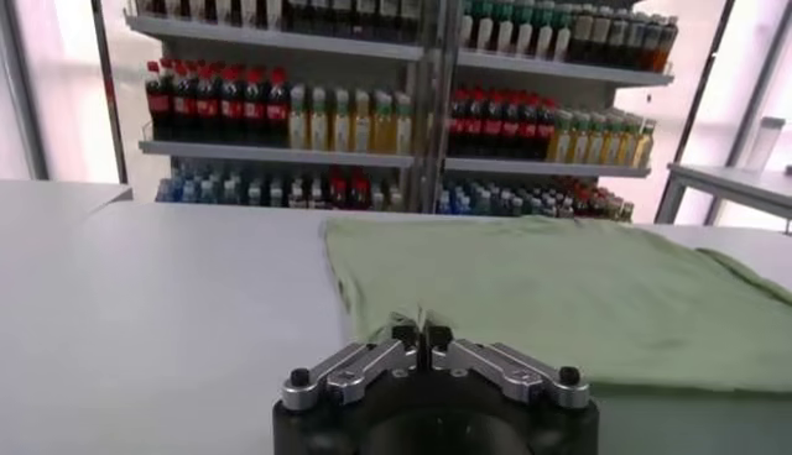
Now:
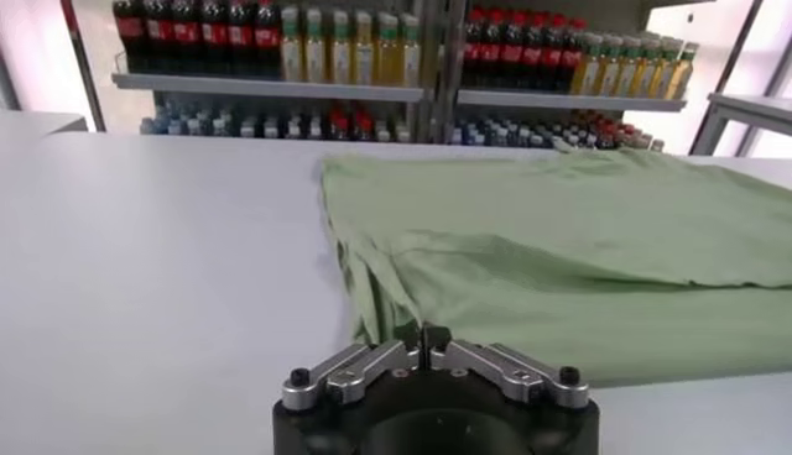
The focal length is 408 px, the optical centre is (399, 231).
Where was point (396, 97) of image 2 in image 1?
[390, 163]
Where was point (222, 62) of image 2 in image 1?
[236, 132]
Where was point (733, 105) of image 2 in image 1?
[687, 174]
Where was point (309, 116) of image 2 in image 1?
[311, 179]
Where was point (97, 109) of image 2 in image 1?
[123, 171]
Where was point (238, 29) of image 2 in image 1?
[252, 105]
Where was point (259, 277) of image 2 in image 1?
[278, 313]
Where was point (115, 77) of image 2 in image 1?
[141, 144]
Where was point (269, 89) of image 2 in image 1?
[276, 155]
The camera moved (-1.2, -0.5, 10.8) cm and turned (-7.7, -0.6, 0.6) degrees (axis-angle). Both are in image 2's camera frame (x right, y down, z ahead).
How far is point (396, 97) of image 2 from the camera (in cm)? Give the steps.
In image 1: (390, 163)
Lens distortion: small
With the camera's turn undone = (390, 163) rotated by (7.7, 0.6, -0.6) degrees = (393, 105)
Disparity in y = 105 − 97 = 8 px, too small to triangulate
Depth by eye ≈ 123.6 cm
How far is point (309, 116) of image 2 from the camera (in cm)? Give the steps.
In image 1: (311, 179)
Lens distortion: small
With the camera's turn undone = (311, 179) rotated by (7.7, 0.6, -0.6) degrees = (312, 123)
Disparity in y = 123 − 116 = 7 px, too small to triangulate
Depth by eye ≈ 138.1 cm
